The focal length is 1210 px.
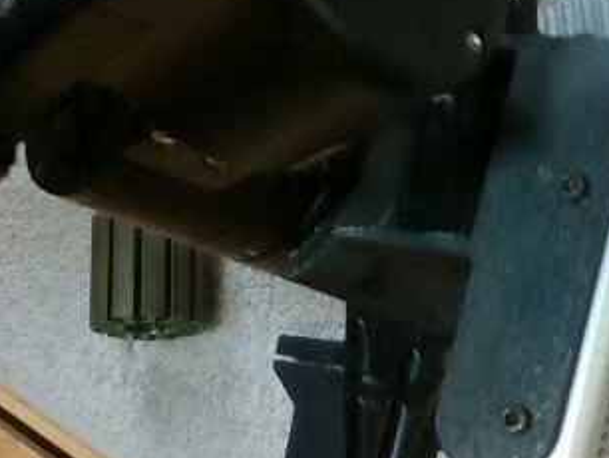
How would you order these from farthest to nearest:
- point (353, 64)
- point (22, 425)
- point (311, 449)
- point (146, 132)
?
point (22, 425) > point (311, 449) > point (146, 132) > point (353, 64)

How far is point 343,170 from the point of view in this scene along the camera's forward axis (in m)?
0.257

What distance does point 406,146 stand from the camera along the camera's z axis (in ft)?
0.828

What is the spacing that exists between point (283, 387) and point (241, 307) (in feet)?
0.141

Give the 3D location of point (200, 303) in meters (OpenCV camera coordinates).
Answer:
(-0.037, 0.027, 0.436)

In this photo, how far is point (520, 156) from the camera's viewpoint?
9.14 inches

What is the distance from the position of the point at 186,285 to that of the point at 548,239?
8.87 inches

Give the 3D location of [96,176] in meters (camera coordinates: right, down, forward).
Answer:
(-0.037, -0.009, 0.223)

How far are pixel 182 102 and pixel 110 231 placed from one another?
0.237 meters

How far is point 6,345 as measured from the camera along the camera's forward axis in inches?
19.36

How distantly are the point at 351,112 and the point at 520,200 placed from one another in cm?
4.3

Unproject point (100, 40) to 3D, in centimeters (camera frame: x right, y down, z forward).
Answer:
(-3.0, -2.7, 18.2)

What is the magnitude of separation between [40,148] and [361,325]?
110 millimetres

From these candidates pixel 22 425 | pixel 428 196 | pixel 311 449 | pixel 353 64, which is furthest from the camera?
pixel 22 425

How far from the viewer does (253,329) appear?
435 millimetres

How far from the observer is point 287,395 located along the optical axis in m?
0.421

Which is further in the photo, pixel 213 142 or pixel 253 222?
pixel 253 222

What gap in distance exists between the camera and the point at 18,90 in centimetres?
19.3

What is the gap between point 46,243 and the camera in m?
0.495

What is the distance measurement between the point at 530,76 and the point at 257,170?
0.185ft

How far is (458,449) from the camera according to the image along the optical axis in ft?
0.720

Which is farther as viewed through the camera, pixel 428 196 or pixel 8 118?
pixel 428 196
